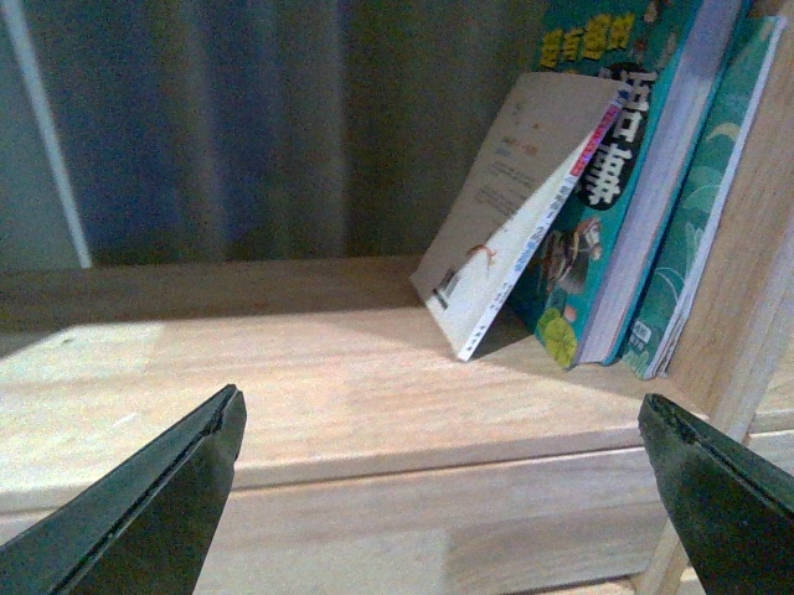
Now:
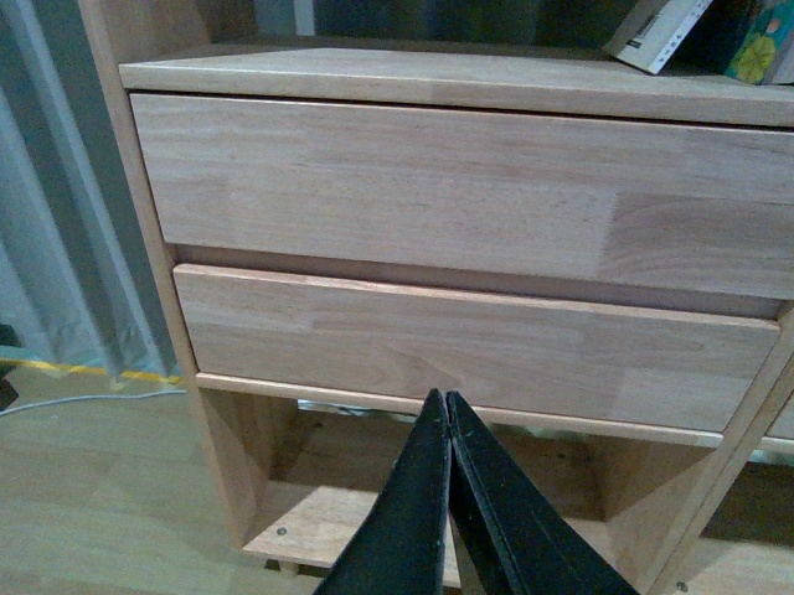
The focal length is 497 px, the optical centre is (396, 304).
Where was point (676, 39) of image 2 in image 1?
[481, 329]
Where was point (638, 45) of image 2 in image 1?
[444, 304]
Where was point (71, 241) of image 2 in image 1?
out of view
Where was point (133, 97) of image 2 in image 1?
out of view
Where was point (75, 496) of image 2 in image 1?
out of view
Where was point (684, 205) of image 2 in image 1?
[520, 526]
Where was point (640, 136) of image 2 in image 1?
[460, 482]
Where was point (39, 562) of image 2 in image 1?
out of view
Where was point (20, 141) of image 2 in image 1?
out of view
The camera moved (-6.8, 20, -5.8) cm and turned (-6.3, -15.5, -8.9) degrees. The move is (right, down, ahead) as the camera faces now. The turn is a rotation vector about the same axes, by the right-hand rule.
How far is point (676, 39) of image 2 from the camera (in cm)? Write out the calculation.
Same point in image 1: (481, 329)
Lens distortion: small
Without the rotation = (481, 329) rotated by (6.3, 15.5, 8.9) degrees = (628, 299)
Shift in y = 299 − 39 = 260 px
Pixels from centre = 299 − 304 = -5 px
Depth = (focal length × move down − pixels from centre × move ahead) / shift = (497 × 20 − (-5) × (-5.8)) / 260 = (9940 − 29) / 260 = 9911 / 260 = 38.1 cm
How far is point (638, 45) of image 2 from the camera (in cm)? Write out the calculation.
Same point in image 1: (444, 304)
Lens distortion: small
Without the rotation = (444, 304) rotated by (6.3, 15.5, 8.9) degrees = (591, 266)
Shift in y = 266 − 45 = 221 px
Pixels from centre = 266 − 304 = -38 px
Depth = (focal length × move down − pixels from centre × move ahead) / shift = (497 × 20 − (-38) × (-5.8)) / 221 = (9940 − 220.4) / 221 = 9719.6 / 221 = 44.0 cm
